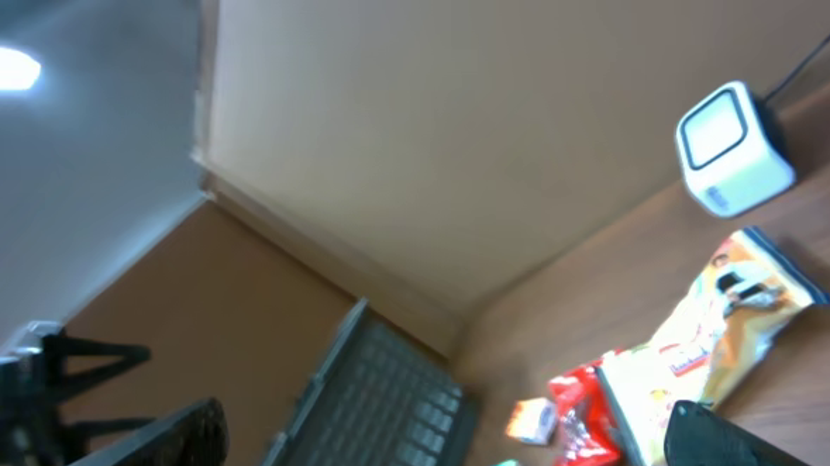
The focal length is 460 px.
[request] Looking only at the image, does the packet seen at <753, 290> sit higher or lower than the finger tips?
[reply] The packet seen at <753, 290> is higher in the image.
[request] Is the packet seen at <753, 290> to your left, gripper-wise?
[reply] no
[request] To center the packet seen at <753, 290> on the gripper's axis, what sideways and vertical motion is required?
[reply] It's 24.3cm to the right and 10.7cm down in the gripper's frame.
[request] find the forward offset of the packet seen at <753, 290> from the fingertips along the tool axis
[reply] Estimated 24.7cm.
